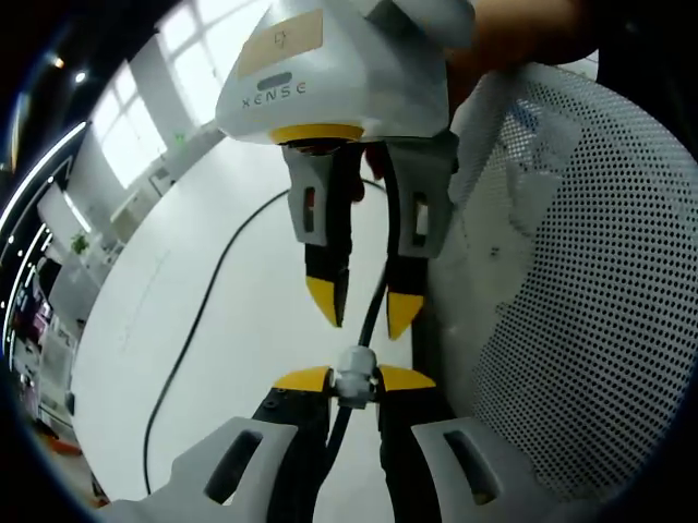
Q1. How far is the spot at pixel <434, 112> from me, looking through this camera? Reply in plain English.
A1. The distance from the camera to the spot at pixel <434, 112> is 5.1 cm.

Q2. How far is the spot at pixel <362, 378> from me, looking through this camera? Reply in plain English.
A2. The distance from the camera to the spot at pixel <362, 378> is 10.1 cm.

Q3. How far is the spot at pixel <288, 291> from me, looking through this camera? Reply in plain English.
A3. The distance from the camera to the spot at pixel <288, 291> is 28.5 cm.

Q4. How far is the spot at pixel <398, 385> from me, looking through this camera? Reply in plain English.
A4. The distance from the camera to the spot at pixel <398, 385> is 8.8 cm.

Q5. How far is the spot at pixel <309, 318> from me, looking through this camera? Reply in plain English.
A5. The distance from the camera to the spot at pixel <309, 318> is 25.2 cm.

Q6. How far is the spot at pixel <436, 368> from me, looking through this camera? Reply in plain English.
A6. The distance from the camera to the spot at pixel <436, 368> is 18.8 cm.

